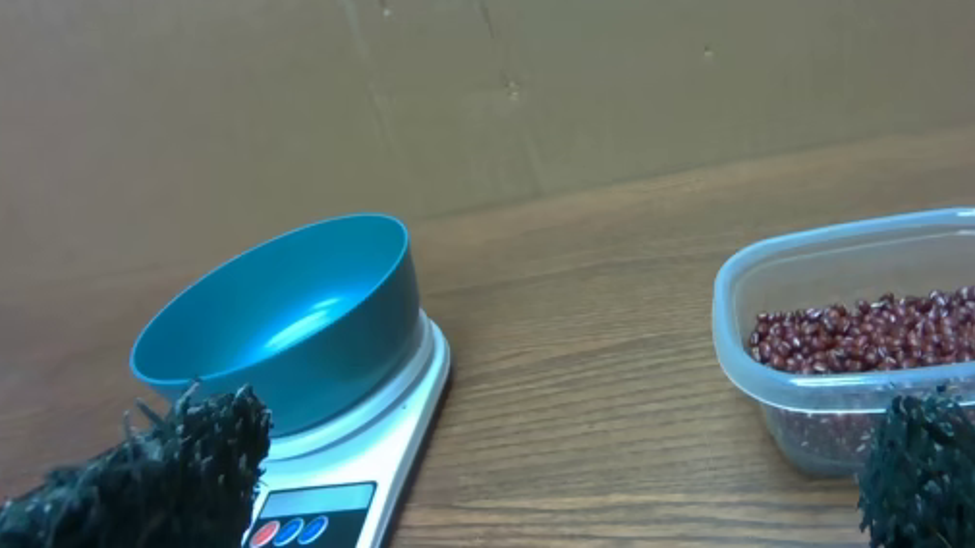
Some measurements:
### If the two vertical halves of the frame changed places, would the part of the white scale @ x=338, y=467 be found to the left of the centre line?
no

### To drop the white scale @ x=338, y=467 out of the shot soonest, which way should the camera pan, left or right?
right

